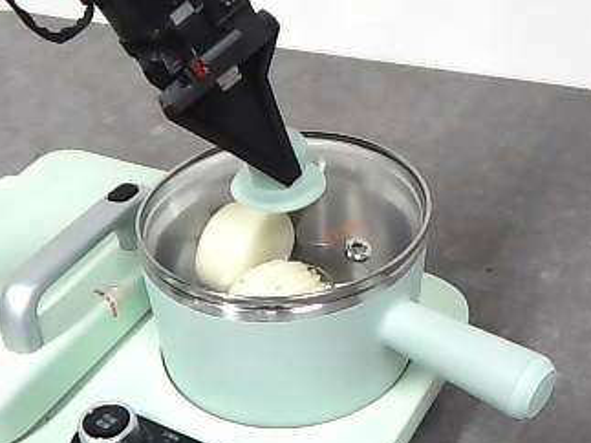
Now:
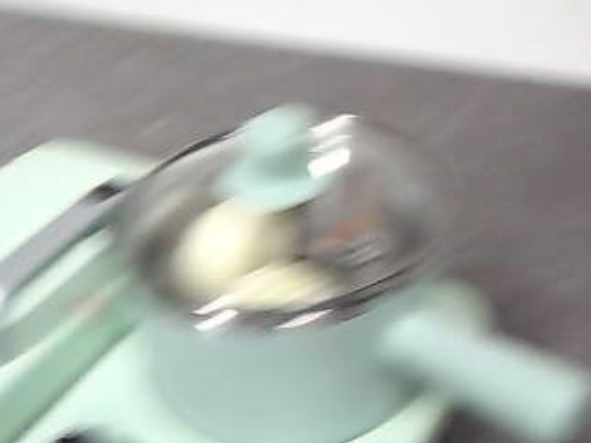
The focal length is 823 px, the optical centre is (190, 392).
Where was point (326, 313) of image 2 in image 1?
[323, 305]
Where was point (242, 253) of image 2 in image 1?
[246, 251]
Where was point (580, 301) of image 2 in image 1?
[559, 290]
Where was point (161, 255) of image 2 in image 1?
[174, 252]
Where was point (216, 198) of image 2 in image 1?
[228, 198]
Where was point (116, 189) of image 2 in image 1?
[136, 190]
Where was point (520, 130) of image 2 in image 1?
[507, 131]
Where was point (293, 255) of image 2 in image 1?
[297, 249]
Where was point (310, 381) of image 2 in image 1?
[312, 361]
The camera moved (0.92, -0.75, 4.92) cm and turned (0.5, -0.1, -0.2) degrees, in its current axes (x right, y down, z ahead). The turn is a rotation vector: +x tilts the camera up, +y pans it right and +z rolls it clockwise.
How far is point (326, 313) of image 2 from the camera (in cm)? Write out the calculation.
Match in image 1: (323, 305)
Lens distortion: small
Without the rotation = (323, 305) rotated by (-0.5, 0.1, 0.2) degrees = (325, 313)
Disparity in x = 325 - 326 = -1 px, too small to triangulate
Depth ≈ 34.6 cm
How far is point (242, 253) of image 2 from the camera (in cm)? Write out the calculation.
Match in image 1: (246, 251)
Lens distortion: small
Without the rotation = (246, 251) rotated by (-0.5, 0.1, 0.2) degrees = (248, 259)
Disparity in x = 248 - 242 = 6 px, too small to triangulate
Depth ≈ 41.2 cm
